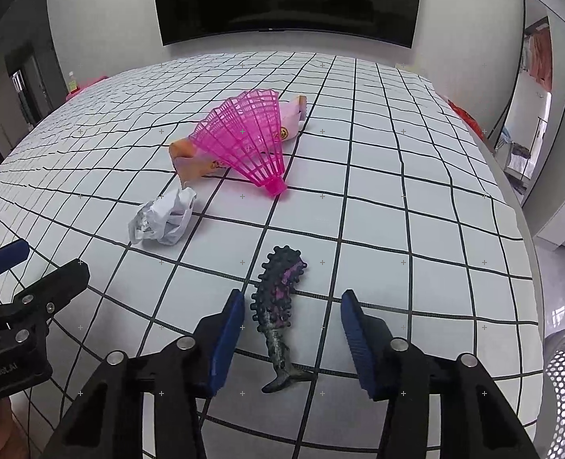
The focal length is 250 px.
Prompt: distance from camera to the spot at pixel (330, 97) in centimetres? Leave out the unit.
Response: 28.2

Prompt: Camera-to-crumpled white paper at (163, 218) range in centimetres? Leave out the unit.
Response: 13.7

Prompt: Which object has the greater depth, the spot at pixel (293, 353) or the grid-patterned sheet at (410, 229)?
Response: grid-patterned sheet at (410, 229)

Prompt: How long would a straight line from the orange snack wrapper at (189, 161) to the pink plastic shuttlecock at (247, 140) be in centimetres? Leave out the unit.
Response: 4.9

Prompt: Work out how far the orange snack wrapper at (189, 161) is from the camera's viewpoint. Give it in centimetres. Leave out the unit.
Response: 16.3

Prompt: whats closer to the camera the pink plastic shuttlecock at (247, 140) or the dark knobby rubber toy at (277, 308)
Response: dark knobby rubber toy

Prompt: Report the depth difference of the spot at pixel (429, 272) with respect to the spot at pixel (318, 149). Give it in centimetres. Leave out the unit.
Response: -7.6

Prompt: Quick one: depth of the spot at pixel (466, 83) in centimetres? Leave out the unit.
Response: 86.5

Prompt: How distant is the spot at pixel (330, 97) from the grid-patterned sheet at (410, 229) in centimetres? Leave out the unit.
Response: 21.6

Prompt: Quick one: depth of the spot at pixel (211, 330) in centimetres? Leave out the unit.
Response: 8.3

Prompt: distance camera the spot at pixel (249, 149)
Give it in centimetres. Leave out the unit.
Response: 14.6

